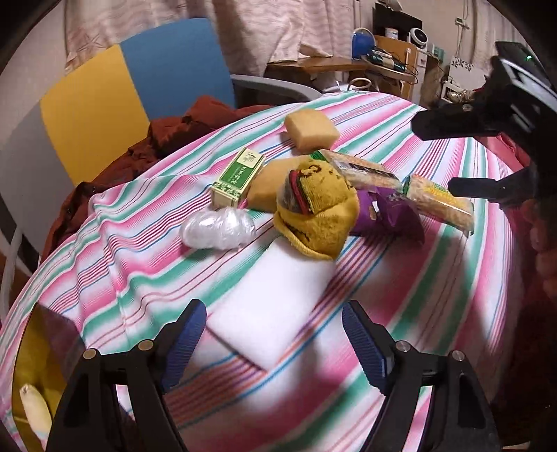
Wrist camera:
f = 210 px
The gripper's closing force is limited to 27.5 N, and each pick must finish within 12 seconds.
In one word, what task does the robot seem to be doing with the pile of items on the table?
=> Sorting
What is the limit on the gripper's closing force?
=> The closing force is limited to 27.5 N.
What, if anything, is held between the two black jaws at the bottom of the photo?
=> Nothing is held between the two black jaws.
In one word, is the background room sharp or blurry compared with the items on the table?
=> Blurry
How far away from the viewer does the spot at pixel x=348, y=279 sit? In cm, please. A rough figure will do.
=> 17
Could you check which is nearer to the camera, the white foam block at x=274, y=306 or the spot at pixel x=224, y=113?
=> white foam block at x=274, y=306
